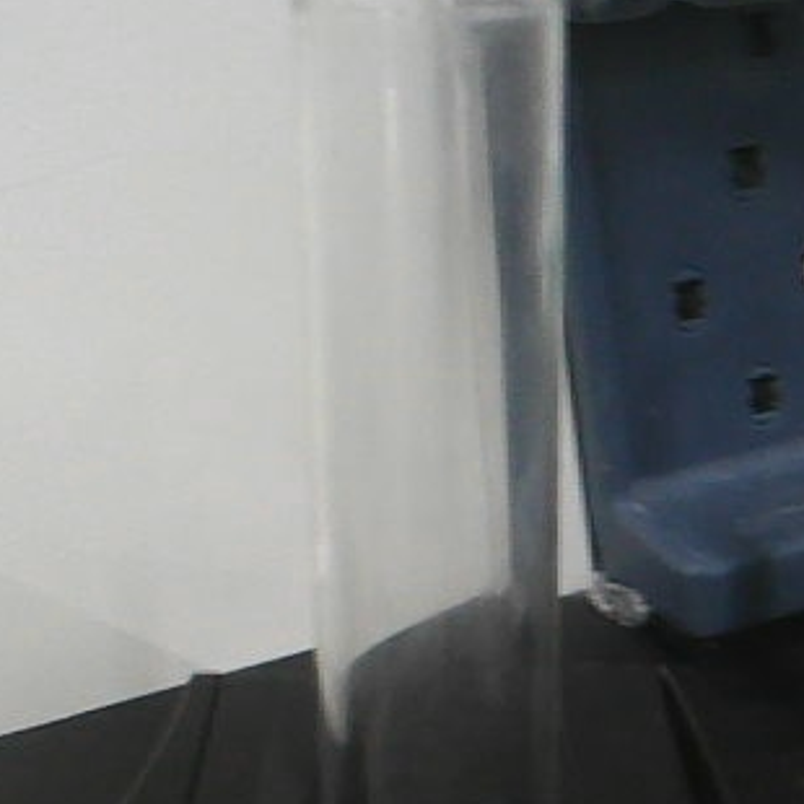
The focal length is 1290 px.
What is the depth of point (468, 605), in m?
0.100
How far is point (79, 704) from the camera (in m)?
0.615
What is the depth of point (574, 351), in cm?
61.1
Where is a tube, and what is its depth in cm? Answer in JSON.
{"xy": [434, 73], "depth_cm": 9.3}
